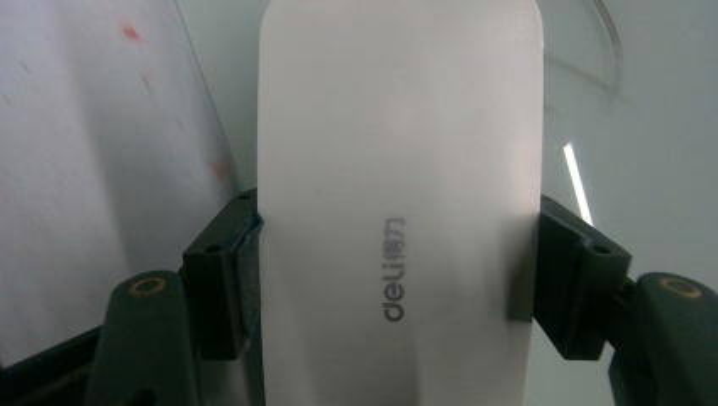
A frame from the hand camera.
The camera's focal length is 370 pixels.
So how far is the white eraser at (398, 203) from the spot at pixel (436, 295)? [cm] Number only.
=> 2.2
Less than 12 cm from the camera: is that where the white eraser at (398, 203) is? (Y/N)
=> Y
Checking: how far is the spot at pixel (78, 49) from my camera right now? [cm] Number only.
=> 9.1
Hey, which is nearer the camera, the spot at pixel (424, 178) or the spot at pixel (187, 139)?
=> spot at pixel (424, 178)
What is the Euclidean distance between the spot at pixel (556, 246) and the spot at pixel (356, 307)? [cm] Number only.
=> 4.5
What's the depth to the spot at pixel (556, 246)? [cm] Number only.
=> 7.8
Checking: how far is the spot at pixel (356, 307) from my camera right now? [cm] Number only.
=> 8.4
